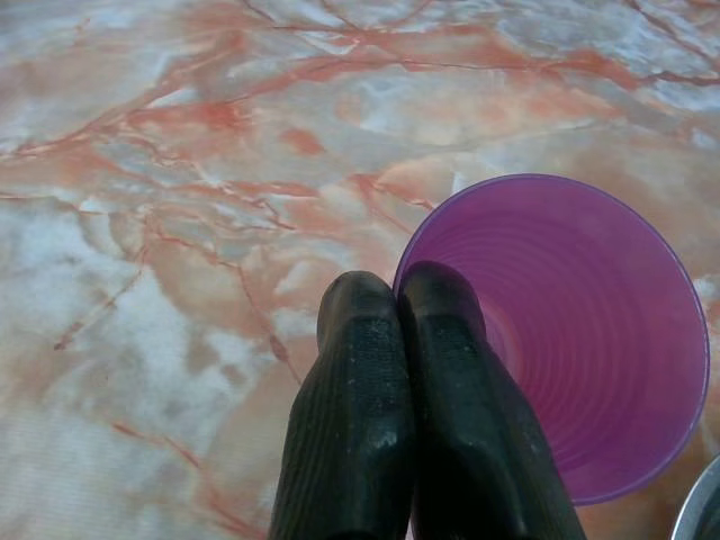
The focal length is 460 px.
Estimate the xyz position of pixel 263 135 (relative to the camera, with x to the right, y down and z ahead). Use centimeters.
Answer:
(-5.7, -7.7, 25.6)

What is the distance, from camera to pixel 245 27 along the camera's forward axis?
32.3 cm

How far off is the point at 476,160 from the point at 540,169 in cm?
3.9

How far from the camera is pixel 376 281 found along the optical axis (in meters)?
0.098

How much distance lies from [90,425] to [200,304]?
58mm

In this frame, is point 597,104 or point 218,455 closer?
point 218,455

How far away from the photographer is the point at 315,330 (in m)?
0.189

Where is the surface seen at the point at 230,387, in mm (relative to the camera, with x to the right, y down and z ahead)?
(-51, 44, 171)

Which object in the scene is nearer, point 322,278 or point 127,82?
point 322,278

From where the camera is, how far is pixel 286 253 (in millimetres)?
210

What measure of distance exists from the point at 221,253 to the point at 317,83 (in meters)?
0.147

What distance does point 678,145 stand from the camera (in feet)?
0.996

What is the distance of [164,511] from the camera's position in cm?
14.4

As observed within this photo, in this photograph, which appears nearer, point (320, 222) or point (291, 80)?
point (320, 222)

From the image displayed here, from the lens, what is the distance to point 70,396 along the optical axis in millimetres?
161

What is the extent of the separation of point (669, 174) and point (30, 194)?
1.164 ft

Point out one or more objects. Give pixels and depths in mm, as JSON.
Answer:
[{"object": "purple cup", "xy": [573, 338], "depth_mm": 145}]

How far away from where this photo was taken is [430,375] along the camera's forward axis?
6.4cm
